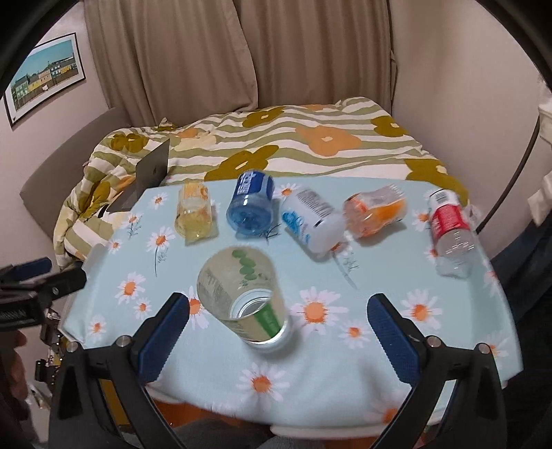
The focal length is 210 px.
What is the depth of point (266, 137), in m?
0.874
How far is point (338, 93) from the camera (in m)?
1.290
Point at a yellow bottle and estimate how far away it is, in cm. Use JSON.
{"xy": [194, 219], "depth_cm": 29.8}
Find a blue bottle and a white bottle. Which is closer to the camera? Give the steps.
Blue bottle: pixel (250, 209), depth ≈ 28.1 cm
White bottle: pixel (313, 220), depth ≈ 24.7 cm
Comparison: 24.7 < 28.1
Closer: white bottle
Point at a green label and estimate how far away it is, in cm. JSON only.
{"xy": [265, 317], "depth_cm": 14.8}
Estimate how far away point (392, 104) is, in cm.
114.2
